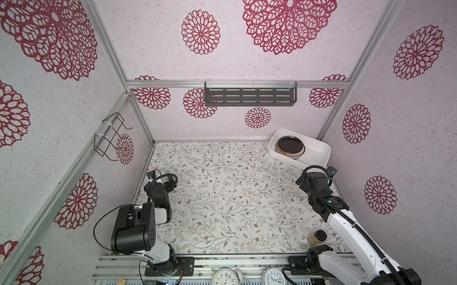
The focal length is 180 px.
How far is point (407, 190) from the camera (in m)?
0.68
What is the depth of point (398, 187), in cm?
71.0
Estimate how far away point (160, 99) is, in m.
1.04
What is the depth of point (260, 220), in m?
0.89
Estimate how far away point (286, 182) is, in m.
1.03
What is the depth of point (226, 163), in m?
1.12
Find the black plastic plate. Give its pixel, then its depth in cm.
(290, 144), 113.9 cm
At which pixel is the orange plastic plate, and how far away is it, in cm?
(303, 150), 111.9 cm
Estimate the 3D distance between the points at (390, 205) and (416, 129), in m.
0.32
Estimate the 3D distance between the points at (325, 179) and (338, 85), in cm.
64.3
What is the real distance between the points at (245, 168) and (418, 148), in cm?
74.3
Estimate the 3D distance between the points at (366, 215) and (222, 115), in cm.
94.5
